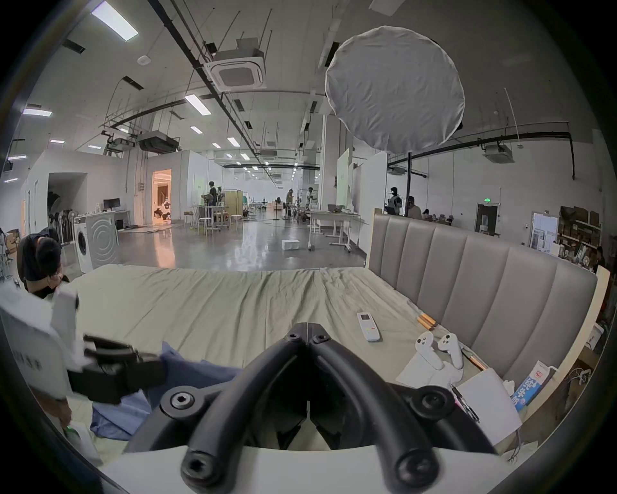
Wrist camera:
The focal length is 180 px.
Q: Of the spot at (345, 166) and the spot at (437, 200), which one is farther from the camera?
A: The spot at (437, 200).
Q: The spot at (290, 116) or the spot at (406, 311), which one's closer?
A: The spot at (406, 311).
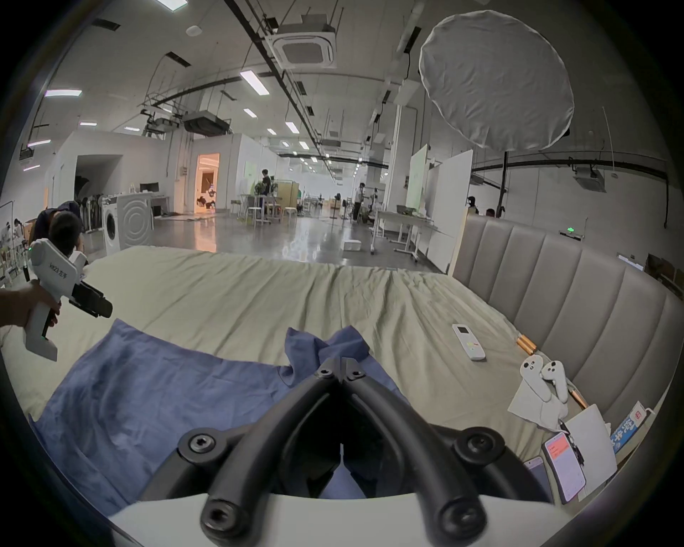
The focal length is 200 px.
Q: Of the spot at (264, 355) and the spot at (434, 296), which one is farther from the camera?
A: The spot at (434, 296).
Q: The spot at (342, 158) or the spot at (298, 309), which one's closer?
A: The spot at (298, 309).
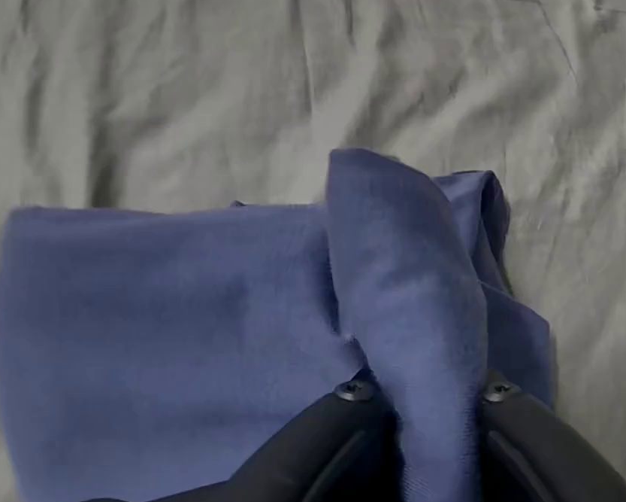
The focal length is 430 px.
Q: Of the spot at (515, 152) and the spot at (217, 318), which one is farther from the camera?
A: The spot at (515, 152).
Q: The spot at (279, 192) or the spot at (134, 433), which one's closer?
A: The spot at (134, 433).
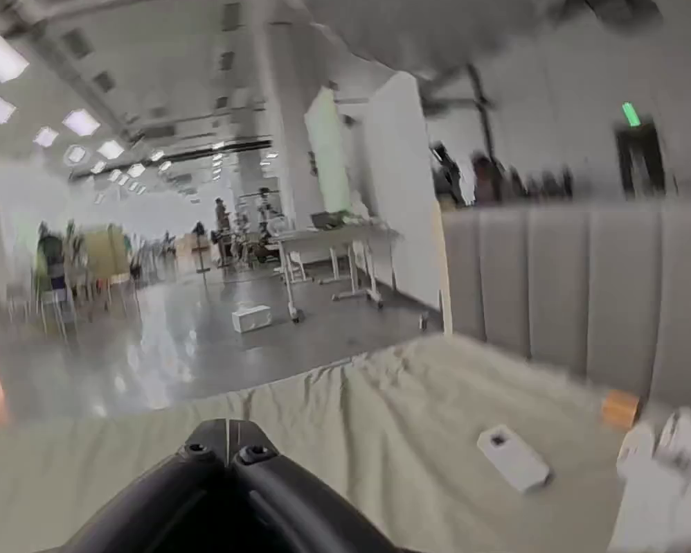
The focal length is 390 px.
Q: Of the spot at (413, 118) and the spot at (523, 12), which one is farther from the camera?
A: The spot at (413, 118).
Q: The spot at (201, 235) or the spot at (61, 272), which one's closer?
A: The spot at (61, 272).
